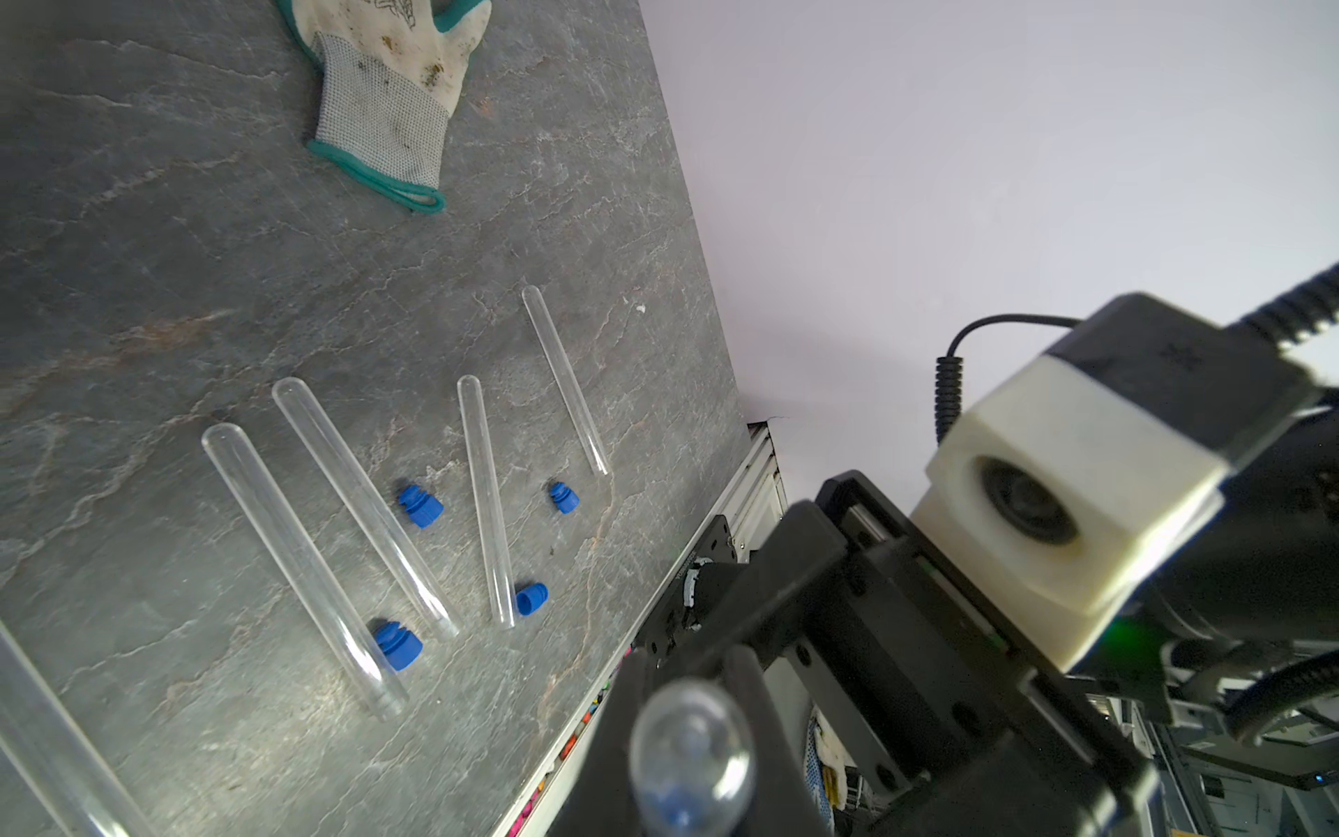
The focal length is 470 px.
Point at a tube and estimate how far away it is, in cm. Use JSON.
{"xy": [230, 448], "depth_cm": 19.4}
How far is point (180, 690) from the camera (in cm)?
17.8
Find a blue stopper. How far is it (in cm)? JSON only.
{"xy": [420, 503], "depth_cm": 25.2}
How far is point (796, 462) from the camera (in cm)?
73.6
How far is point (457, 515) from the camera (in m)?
0.284
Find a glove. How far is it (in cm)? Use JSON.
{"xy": [392, 56], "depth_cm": 26.6}
